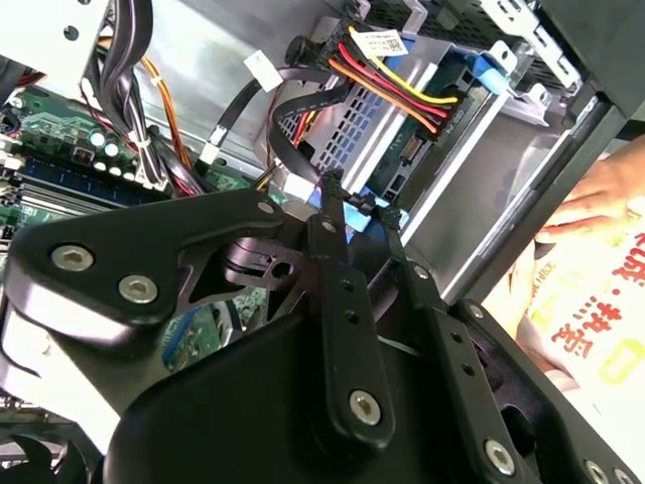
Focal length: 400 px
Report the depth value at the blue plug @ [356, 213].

About 14.9 cm

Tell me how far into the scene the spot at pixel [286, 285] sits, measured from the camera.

About 11.2 cm

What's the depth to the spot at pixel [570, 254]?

About 63.6 cm

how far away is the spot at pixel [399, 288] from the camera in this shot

About 11.8 cm

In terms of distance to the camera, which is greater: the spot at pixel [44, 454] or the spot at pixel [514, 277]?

The spot at pixel [514, 277]

